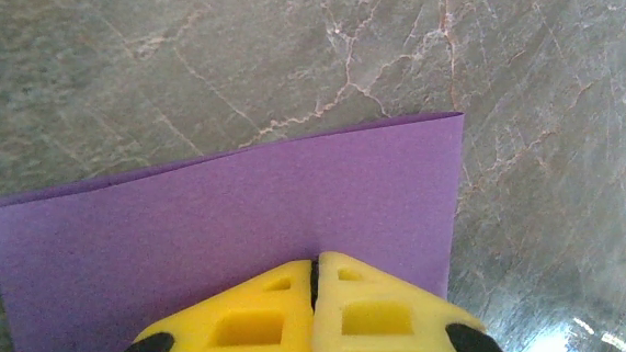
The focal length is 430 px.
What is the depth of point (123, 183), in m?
0.07
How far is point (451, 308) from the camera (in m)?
0.07
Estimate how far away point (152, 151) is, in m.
0.07
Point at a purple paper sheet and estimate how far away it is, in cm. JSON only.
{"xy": [104, 256], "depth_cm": 6.7}
